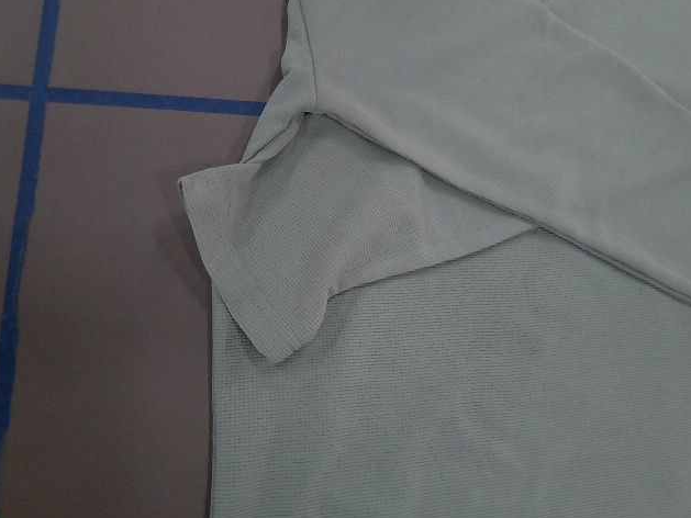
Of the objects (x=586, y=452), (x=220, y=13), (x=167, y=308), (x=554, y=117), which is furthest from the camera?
(x=554, y=117)

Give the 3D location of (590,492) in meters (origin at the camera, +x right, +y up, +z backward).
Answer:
(0.150, -0.143, -0.310)

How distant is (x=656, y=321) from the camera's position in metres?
0.344

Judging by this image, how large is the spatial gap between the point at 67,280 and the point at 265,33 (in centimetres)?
20.2

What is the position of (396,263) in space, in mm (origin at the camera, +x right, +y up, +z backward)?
(31, -3, -317)

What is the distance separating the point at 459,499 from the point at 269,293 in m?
0.163

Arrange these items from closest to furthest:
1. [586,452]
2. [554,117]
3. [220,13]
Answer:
[586,452]
[220,13]
[554,117]

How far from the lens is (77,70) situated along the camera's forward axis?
31.5 cm

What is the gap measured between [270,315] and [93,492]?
5.09 inches

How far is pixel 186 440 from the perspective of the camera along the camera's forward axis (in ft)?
0.916

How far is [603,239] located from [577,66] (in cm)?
13.3

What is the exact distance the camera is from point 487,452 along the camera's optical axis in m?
0.304

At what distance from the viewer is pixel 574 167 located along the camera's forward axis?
360mm

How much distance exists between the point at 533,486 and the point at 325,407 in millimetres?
134

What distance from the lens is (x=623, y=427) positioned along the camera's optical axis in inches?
12.70

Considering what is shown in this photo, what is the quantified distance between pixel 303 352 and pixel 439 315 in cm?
8.8

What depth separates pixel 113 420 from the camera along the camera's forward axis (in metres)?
0.275

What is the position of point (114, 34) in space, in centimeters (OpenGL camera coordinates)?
(-14.7, 14.3, -32.5)

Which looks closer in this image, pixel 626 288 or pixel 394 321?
pixel 394 321

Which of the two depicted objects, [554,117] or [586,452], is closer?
[586,452]

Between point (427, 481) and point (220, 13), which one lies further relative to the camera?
point (220, 13)

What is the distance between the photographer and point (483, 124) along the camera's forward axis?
349mm

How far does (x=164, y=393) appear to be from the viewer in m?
0.282
